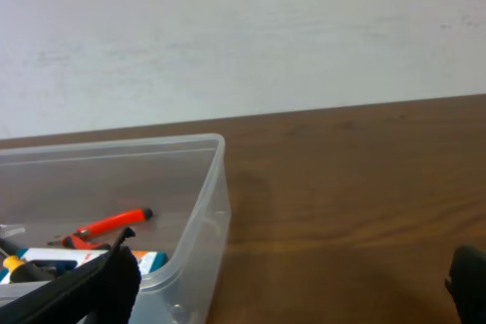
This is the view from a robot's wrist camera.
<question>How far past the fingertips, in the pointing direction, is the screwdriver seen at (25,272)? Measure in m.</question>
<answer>0.121m.</answer>
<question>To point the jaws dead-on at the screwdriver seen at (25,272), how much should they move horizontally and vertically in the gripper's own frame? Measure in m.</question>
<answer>0.213m to the left / 0.122m down.</answer>
